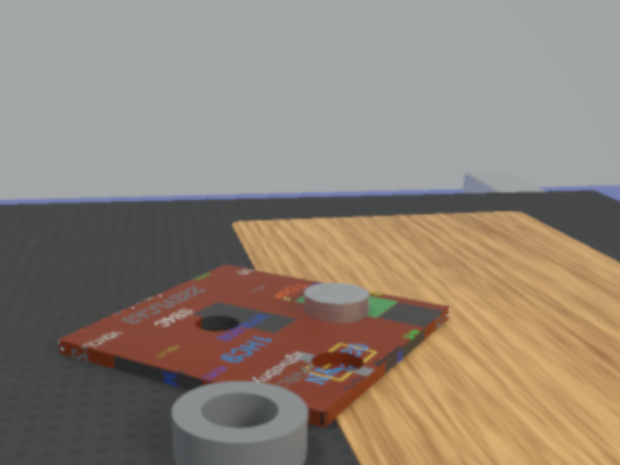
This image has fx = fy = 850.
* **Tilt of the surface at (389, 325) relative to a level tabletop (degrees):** 0
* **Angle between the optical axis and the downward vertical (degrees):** 75
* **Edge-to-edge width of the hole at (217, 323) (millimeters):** 25
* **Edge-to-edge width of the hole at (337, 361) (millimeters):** 26
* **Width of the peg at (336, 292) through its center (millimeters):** 37
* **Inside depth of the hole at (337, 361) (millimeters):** 7
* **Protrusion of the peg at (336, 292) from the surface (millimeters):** 11
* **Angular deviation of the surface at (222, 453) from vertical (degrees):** 0
